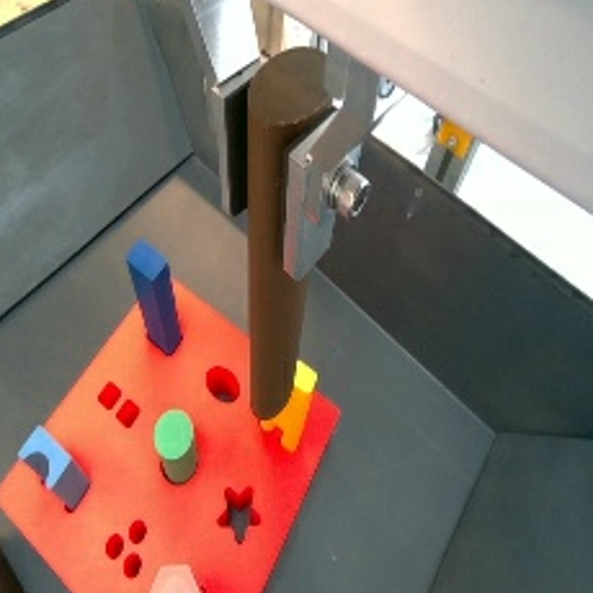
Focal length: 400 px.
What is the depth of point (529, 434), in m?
0.416
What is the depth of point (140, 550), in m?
0.339
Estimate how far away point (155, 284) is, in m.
0.340
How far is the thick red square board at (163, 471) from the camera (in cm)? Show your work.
Physical size ≈ 23.1 cm
Endpoints: (64, 397), (277, 557)
Apparent size = √((277 − 64)² + (557 − 397)²) = 266 px
Depth = focal length × physical size / apparent size = 400 × 23.1 / 266 = 34.7 cm
